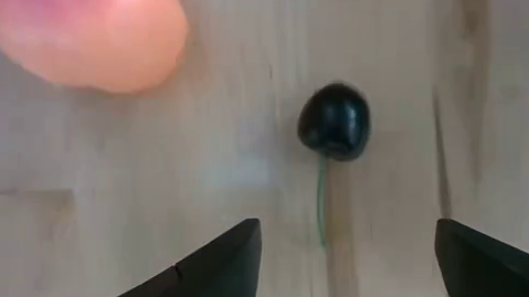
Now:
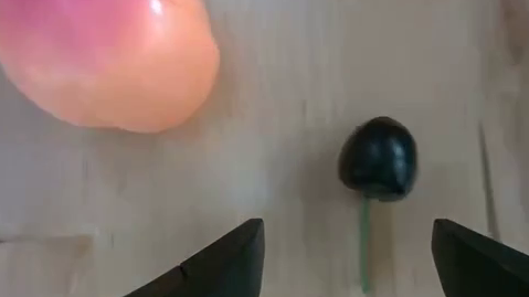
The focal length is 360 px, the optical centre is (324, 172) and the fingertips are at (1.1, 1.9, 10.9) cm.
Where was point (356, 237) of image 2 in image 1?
[314, 193]
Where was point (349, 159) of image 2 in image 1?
[307, 120]
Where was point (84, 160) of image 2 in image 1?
[66, 120]
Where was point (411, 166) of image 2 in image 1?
[363, 127]
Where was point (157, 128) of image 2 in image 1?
[133, 89]
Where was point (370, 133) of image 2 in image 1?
[326, 96]
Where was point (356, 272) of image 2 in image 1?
[315, 226]
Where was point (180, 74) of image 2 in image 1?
[150, 36]
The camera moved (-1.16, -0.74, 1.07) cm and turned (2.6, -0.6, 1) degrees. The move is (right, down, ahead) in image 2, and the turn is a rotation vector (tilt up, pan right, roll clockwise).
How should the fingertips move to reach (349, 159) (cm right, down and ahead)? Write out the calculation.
In image 1: (307, 120)
Lens distortion: small
Corrected for the turn = (307, 120) rotated by (-2.6, 0.6, -1) degrees = (310, 137)
Parallax in x = 310 − 349 = -39 px
Pixels from centre = 310 − 324 = -14 px
Depth = (focal length × move right − pixels from centre × move ahead) ÷ parallax = (360 × (-1.16) − (-14) × 1.07) ÷ (-39) = (-417.6 − (-14.98)) ÷ (-39) = -402.62 ÷ (-39) = 10.3 cm
Right of the camera = (x − centre x) × depth ÷ focal length = (349 − 324) × 10.3 ÷ 360 = 0.7 cm
Down from the camera = (y − centre y) × depth ÷ focal length = (159 − 172) × 10.3 ÷ 360 = -0.4 cm
From the fingertips = (right, down, depth) − fingertips = (0.7, -0.4, 10.3) − (1.1, 1.9, 10.9) = (-0.4, -2.3, -0.6) cm
Between the fingers? no
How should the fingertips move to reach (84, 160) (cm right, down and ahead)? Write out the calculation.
In image 1: (66, 120)
Lens distortion: small
Corrected for the turn = (66, 120) rotated by (-2.6, 0.6, -1) degrees = (72, 141)
Parallax in y = 141 − 160 = -19 px
Pixels from centre = 141 − 172 = -31 px
Depth = (focal length × move down − pixels from centre × move ahead) ÷ parallax = (360 × (-0.74) − (-31) × 1.07) ÷ (-19) = (-266.4 − (-33.17)) ÷ (-19) = -233.23 ÷ (-19) = 12.3 cm
Right of the camera = (x − centre x) × depth ÷ focal length = (84 − 324) × 12.3 ÷ 360 = -8.2 cm
Down from the camera = (y − centre y) × depth ÷ focal length = (160 − 172) × 12.3 ÷ 360 = -0.4 cm
From the fingertips = (right, down, depth) − fingertips = (-8.2, -0.4, 12.3) − (1.1, 1.9, 10.9) = (-9.3, -2.3, 1.4) cm
Between the fingers? no
